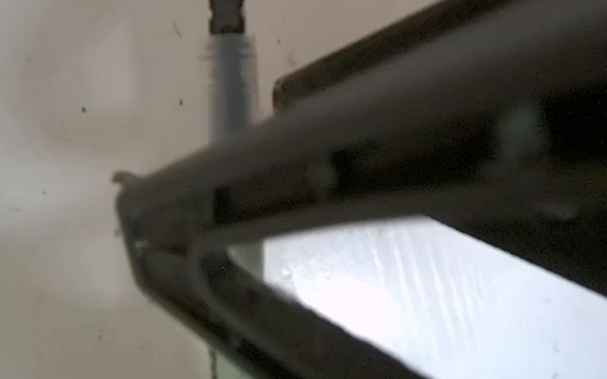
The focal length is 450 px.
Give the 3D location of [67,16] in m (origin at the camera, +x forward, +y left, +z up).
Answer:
(0.097, 0.055, 0.038)

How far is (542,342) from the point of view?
0.149 meters

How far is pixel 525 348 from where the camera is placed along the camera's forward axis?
0.481 ft

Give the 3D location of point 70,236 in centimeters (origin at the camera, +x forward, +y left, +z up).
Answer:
(9.9, 5.6, -1.1)

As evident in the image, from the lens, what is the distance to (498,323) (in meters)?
0.143

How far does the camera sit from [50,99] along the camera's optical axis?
9.6cm

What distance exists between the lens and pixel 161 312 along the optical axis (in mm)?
109

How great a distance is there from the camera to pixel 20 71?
9.3 cm

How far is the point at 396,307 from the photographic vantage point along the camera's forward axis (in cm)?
13.1

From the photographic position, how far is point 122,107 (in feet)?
0.335

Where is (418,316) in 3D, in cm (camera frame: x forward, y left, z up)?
(13.4, -3.2, -3.4)

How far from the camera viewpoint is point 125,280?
4.13 inches
